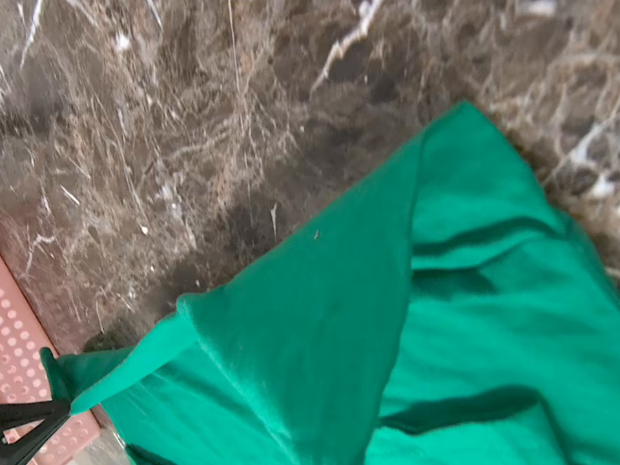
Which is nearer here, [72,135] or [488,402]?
[488,402]

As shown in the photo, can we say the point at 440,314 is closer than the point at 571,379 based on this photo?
No

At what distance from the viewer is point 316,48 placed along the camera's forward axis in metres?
0.179

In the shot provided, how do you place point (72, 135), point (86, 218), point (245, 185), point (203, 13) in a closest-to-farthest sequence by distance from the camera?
1. point (203, 13)
2. point (245, 185)
3. point (72, 135)
4. point (86, 218)

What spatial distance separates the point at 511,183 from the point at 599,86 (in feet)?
0.111

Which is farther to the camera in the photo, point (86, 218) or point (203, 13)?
point (86, 218)

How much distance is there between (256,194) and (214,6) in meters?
0.081

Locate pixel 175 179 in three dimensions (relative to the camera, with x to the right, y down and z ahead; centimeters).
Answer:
(-8.1, -2.9, 27.4)

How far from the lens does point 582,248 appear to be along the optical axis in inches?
5.23

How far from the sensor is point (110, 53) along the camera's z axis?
10.59 inches

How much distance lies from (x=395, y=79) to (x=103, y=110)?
213 mm

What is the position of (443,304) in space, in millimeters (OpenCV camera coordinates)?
(54, 27, 170)

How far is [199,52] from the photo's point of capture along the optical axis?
0.222 meters

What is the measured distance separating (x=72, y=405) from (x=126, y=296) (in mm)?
156

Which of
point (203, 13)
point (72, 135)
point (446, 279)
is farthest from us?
point (72, 135)

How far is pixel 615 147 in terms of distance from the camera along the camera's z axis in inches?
4.92

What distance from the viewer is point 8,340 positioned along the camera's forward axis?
0.562 m

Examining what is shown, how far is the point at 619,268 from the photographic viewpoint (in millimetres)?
134

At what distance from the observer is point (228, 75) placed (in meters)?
0.215

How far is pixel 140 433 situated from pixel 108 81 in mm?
387

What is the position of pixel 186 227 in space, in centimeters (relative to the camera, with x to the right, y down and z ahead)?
(-7.9, -0.2, 28.6)

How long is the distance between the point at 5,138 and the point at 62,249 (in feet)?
0.340

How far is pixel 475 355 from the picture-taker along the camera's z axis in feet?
0.574
